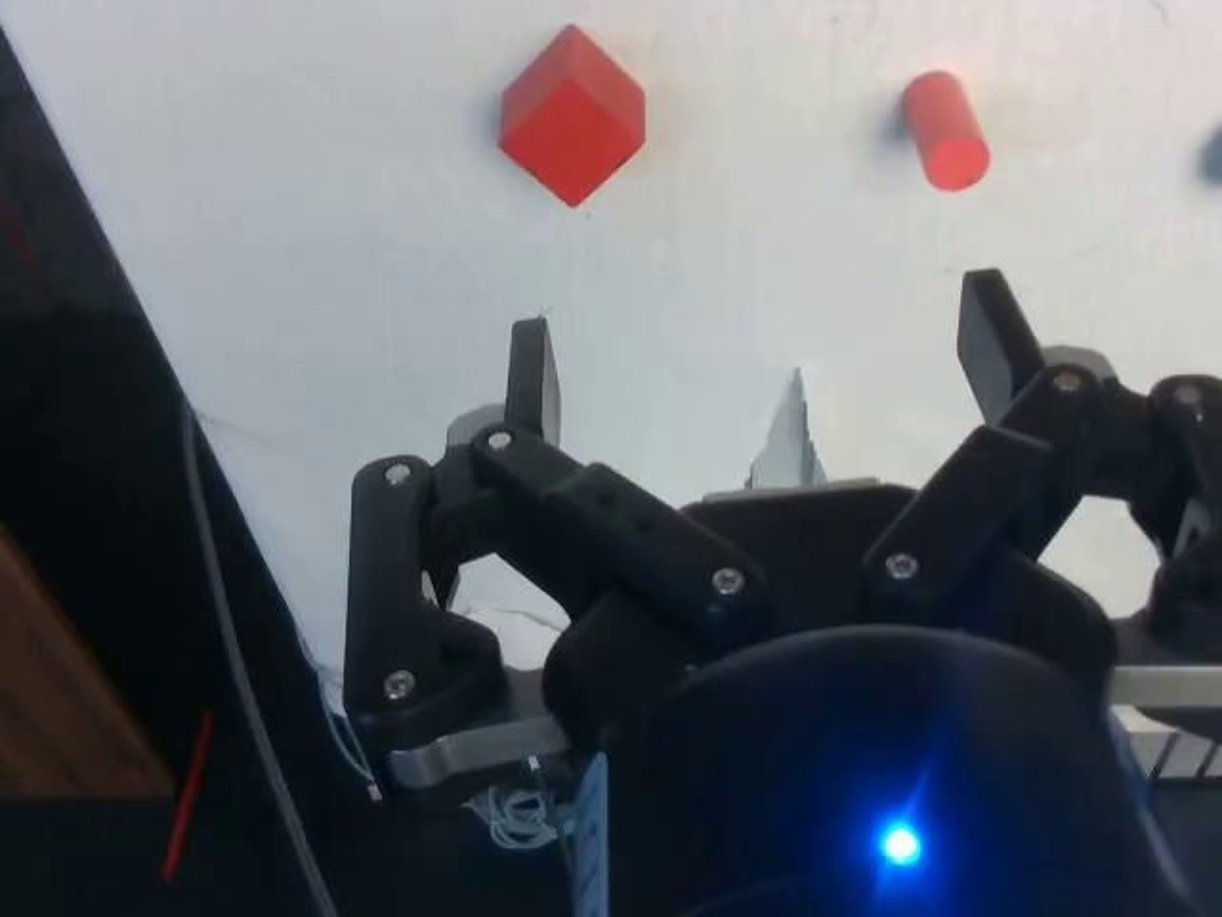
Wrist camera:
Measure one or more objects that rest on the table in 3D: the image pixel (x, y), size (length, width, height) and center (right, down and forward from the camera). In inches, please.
red cube: [573, 117], [2.0, 2.0, 2.2], [-0.7, -6.5, 21.5] in
red cylinder: [942, 123], [1.1, 1.1, 2.4], [6.1, -6.1, 21.5] in

